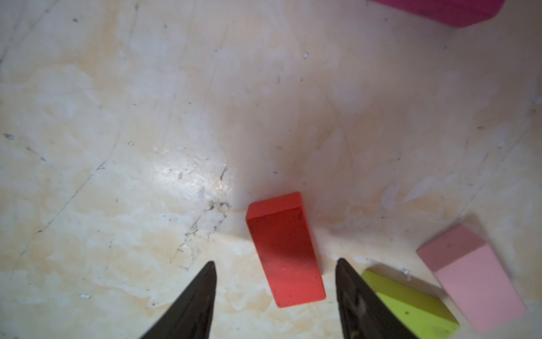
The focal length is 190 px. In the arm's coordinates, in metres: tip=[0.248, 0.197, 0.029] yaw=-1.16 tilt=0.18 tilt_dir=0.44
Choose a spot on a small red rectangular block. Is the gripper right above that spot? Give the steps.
Small red rectangular block: pixel (284, 249)
Where the gripper would land: (272, 263)
Gap right in the image ≈ 0.006 m
Gap up in the image ≈ 0.008 m
Image right, in the arm's axes = (cos(yaw), sin(yaw)) = (cos(-1.16), sin(-1.16)) = (0.399, -0.917)
Image up, in the arm's axes = (-sin(yaw), cos(yaw)) = (0.917, 0.399)
Move = gap right × image right + gap up × image up = 0.006 × (0.399, -0.917) + 0.008 × (0.917, 0.399) = (0.010, -0.002) m
Goal = tip + move = (0.248, 0.197) + (0.010, -0.002) = (0.258, 0.195) m
Distance to move = √(0.010² + (-0.002)²) = 0.010 m
Lined up (within 0.02 m)? 0.010 < 0.02, so yes
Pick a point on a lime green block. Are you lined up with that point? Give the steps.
Lime green block: pixel (410, 308)
Where the gripper would land: (272, 263)
Gap right in the image ≈ 0.082 m
Gap up in the image ≈ -0.031 m
Image right, in the arm's axes = (cos(yaw), sin(yaw)) = (cos(-1.16), sin(-1.16)) = (0.399, -0.917)
Image up, in the arm's axes = (-sin(yaw), cos(yaw)) = (0.917, 0.399)
Move = gap right × image right + gap up × image up = 0.082 × (0.399, -0.917) + (-0.031) × (0.917, 0.399) = (0.004, -0.088) m
Goal = tip + move = (0.248, 0.197) + (0.004, -0.088) = (0.252, 0.109) m
Distance to move = √(0.004² + (-0.088)²) = 0.088 m
Lined up (within 0.02 m)? 0.088 ≥ 0.02, so no
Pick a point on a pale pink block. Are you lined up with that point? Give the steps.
Pale pink block: pixel (469, 279)
Where the gripper would land: (272, 263)
Gap right in the image ≈ 0.109 m
Gap up in the image ≈ -0.010 m
Image right, in the arm's axes = (cos(yaw), sin(yaw)) = (cos(-1.16), sin(-1.16)) = (0.399, -0.917)
Image up, in the arm's axes = (-sin(yaw), cos(yaw)) = (0.917, 0.399)
Move = gap right × image right + gap up × image up = 0.109 × (0.399, -0.917) + (-0.010) × (0.917, 0.399) = (0.034, -0.104) m
Goal = tip + move = (0.248, 0.197) + (0.034, -0.104) = (0.282, 0.093) m
Distance to move = √(0.034² + (-0.104)²) = 0.109 m
Lined up (within 0.02 m)? 0.109 ≥ 0.02, so no
